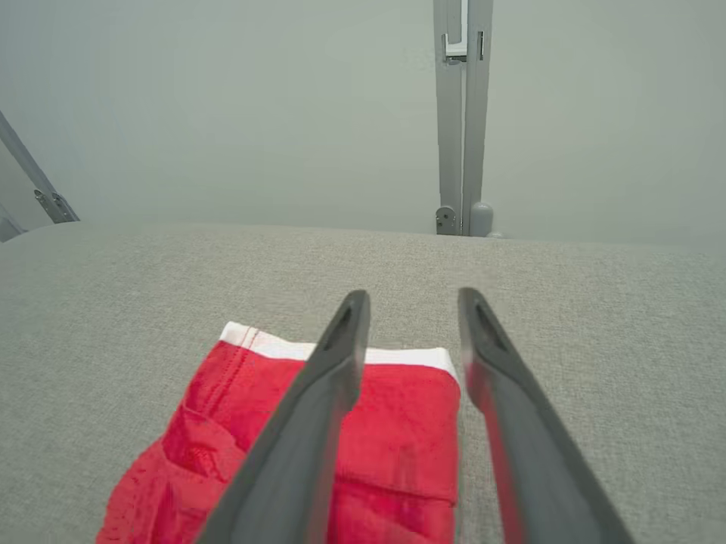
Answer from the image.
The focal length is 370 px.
A string stretched from pixel [235, 49] to pixel [175, 139] would measure 22.7 centimetres.
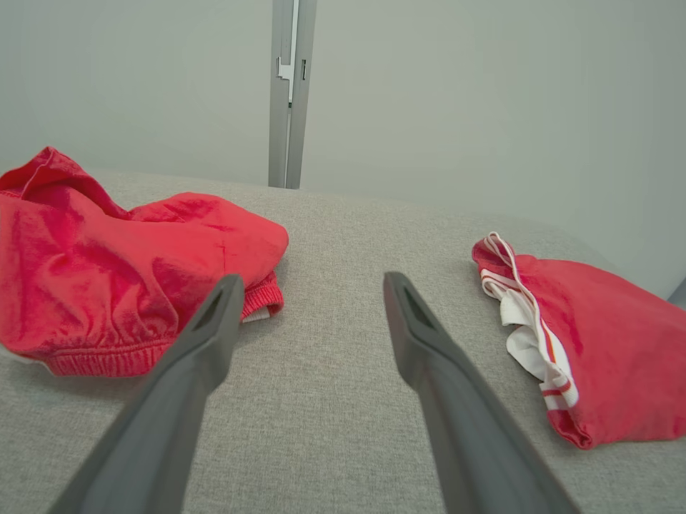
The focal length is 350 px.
A string stretched from pixel [674, 460] to pixel [421, 375] would measure 25.2 centimetres.
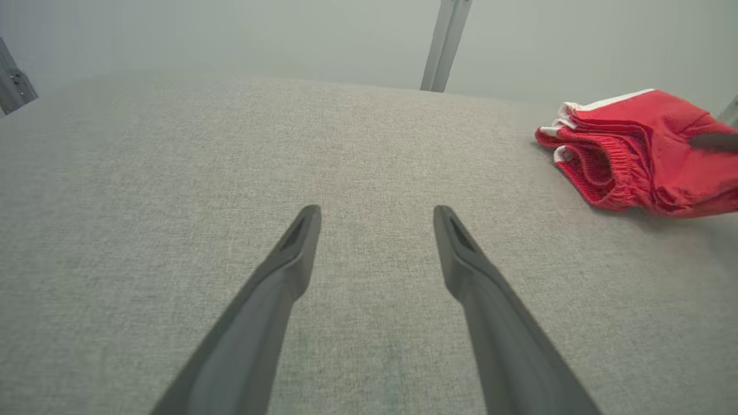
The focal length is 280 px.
A string stretched from pixel [251, 206] to pixel [524, 246] would measure 19.2 centimetres.
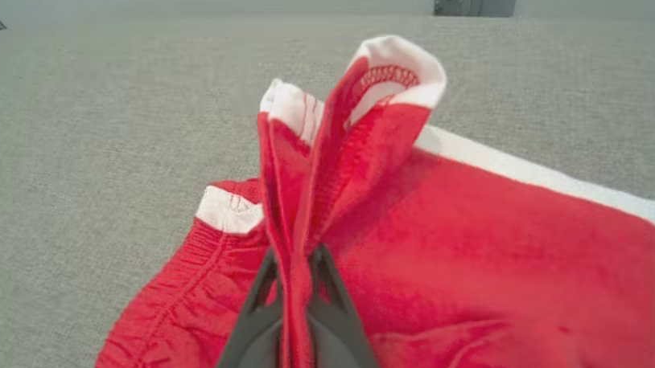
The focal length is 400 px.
A string stretched from pixel [200, 257] to pixel [243, 82] would measure 15.3 centimetres.
